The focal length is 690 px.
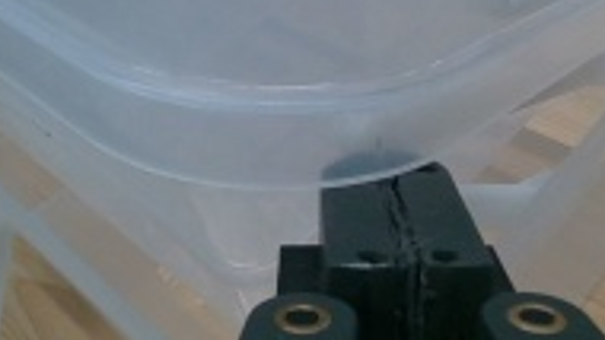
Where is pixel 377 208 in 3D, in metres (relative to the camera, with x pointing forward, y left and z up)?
(0.096, -0.010, -0.005)

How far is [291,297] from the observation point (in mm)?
77

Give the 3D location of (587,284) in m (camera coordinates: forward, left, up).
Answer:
(0.234, -0.098, -0.039)

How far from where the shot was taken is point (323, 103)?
101 mm

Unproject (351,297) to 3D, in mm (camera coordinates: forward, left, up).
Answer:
(82, -6, -15)

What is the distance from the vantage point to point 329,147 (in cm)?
10.6

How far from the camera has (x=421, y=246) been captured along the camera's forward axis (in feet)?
0.274

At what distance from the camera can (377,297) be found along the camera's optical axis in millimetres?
82

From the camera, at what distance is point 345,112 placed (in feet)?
0.336

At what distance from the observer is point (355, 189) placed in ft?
0.353

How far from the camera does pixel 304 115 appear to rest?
0.331 ft

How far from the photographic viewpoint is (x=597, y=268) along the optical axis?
236mm

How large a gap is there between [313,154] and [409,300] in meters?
0.032
